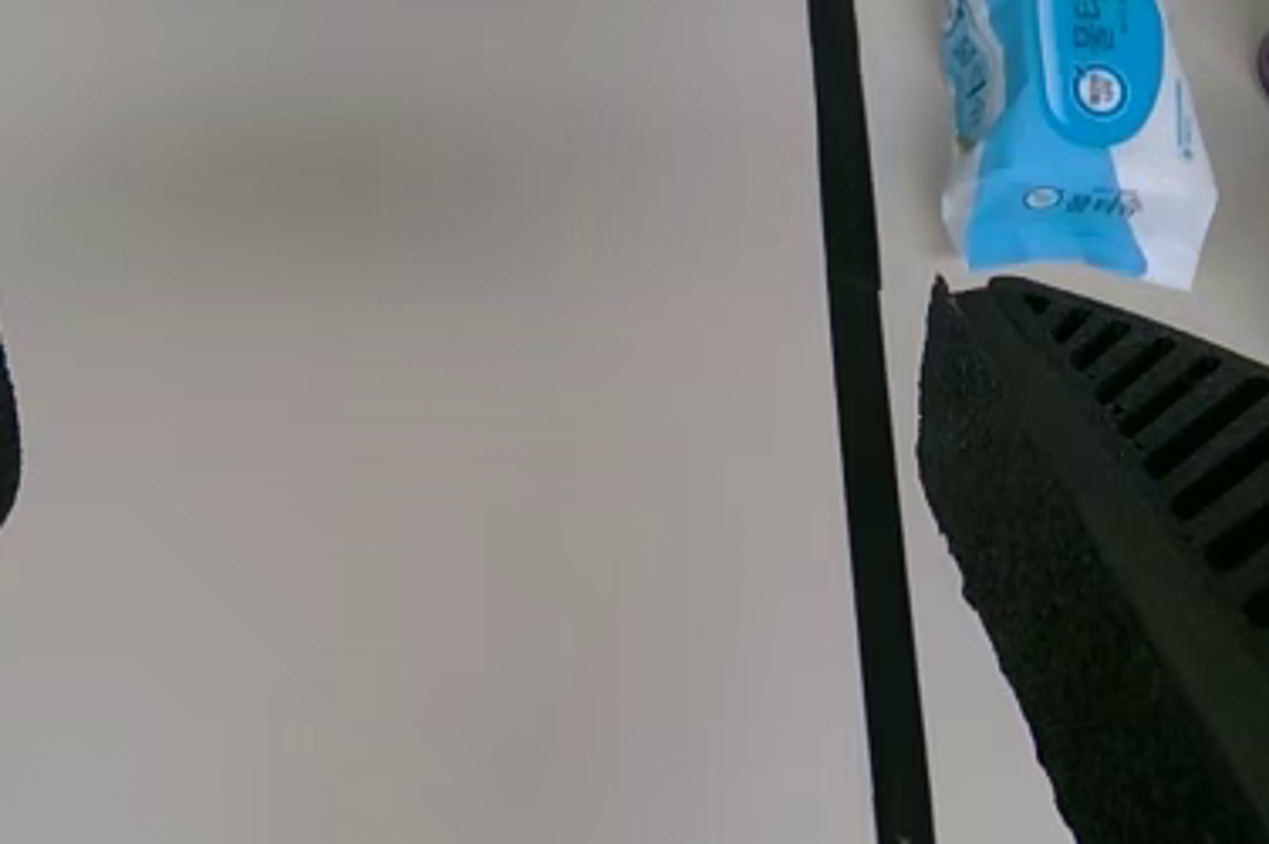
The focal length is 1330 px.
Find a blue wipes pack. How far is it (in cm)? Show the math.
Position in the image: (1081, 167)
Edges: (951, 92), (1187, 89)
Apparent span = sqrt((1187 - 951)^2 + (92 - 89)^2) = 236 px
Actual span ≈ 8.1 cm
Depth = focal length * actual span / apparent span = 1330 * 8.1 / 236 = 45.6 cm
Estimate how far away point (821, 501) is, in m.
0.44
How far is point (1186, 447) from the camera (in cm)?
8.9
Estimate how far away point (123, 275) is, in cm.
47.1
